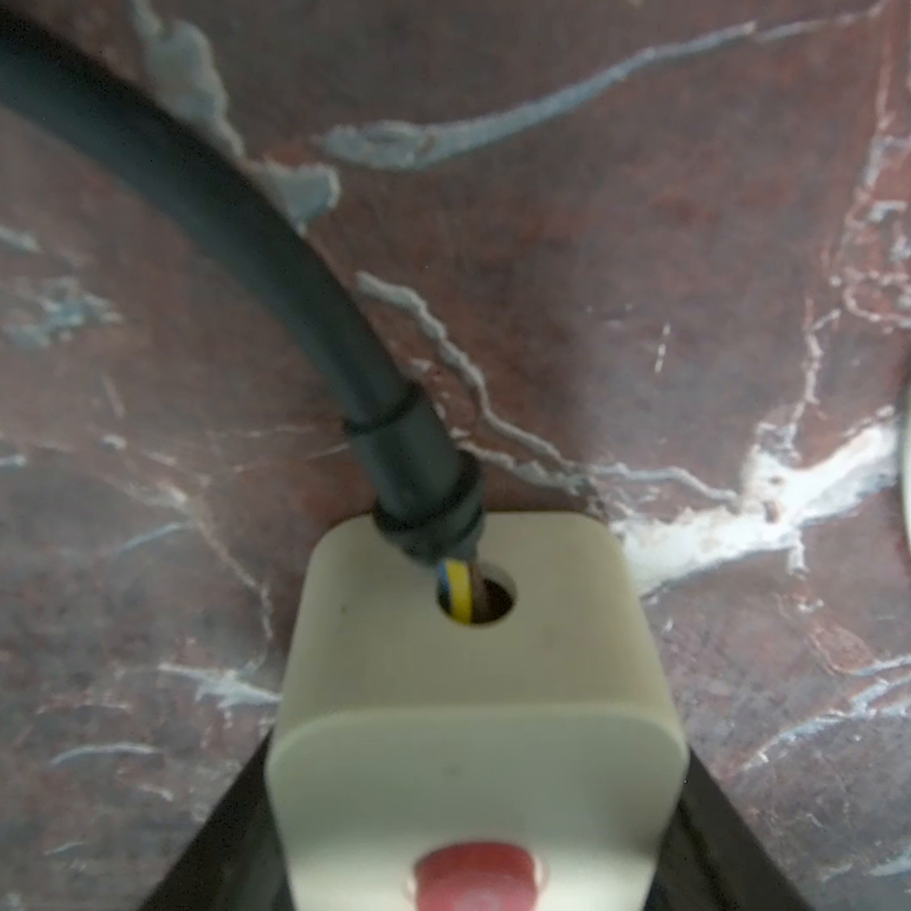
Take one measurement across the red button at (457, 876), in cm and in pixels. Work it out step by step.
Physical size ≈ 1.4 cm
Opposite edges: (416, 876), (535, 876)
Apparent size = 535 - 416 = 119 px
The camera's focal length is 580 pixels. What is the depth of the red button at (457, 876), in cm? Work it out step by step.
Depth = focal length * physical size / apparent size = 580 * 1.4 / 119 = 6.8 cm
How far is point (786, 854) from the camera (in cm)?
14.6
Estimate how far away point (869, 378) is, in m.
0.084
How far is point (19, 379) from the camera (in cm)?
6.9
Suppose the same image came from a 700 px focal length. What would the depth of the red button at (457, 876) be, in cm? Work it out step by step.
Depth = focal length * physical size / apparent size = 700 * 1.4 / 119 = 8.2 cm
